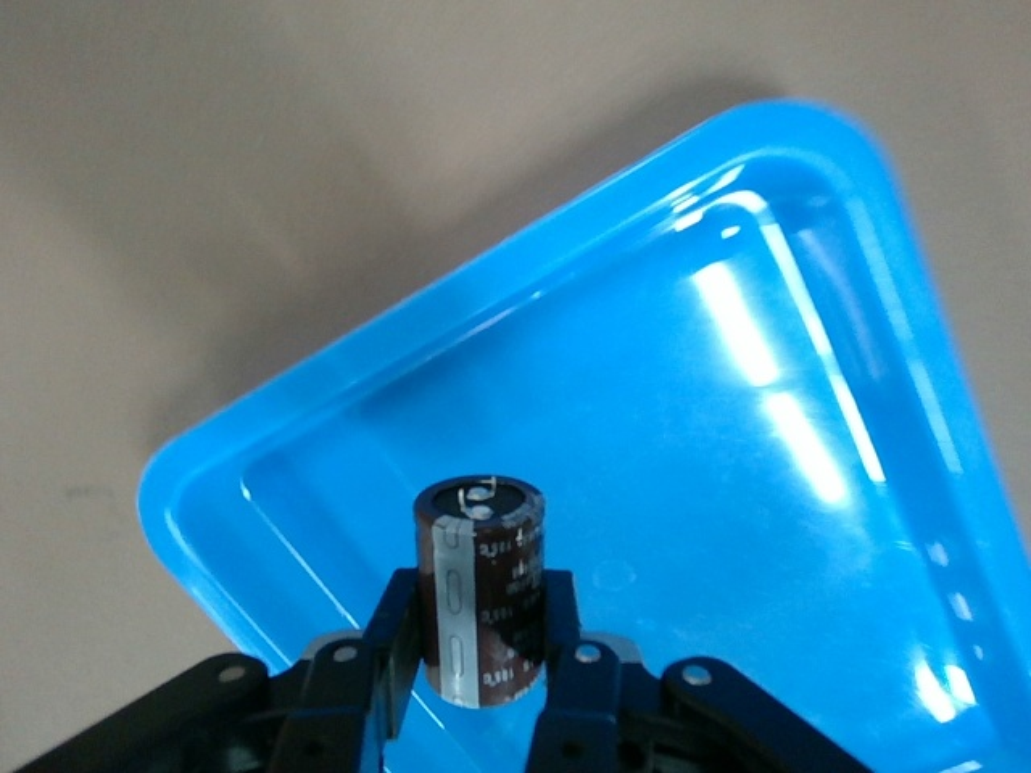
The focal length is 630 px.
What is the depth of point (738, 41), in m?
0.181
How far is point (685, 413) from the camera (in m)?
0.221
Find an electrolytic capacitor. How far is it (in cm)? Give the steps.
Location: (479, 588)
Opposite edges: (478, 475), (482, 707)
Span in pixels = √((482 - 478)² + (707 - 475)²) = 232 px
True span ≈ 5.2 cm
Distance from the camera = focal length · true span / span in pixels = 630 · 5.2 / 232 = 14.1 cm
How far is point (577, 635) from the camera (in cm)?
12.8
